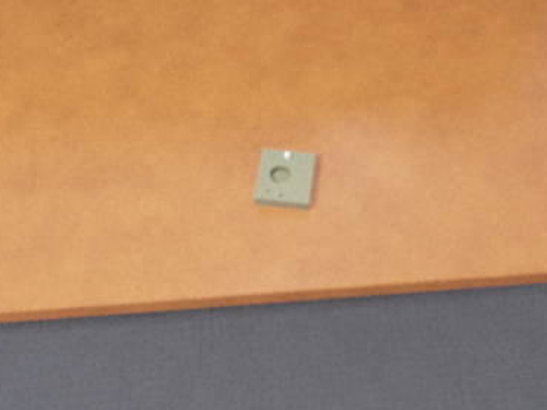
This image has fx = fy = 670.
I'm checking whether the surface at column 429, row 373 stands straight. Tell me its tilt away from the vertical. 90 deg.
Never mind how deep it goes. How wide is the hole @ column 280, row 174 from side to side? 2.7 centimetres.
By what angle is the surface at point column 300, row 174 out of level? 0 deg.
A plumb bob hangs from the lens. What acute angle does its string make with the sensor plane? 58 deg.
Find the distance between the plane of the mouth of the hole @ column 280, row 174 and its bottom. 1.2 centimetres.
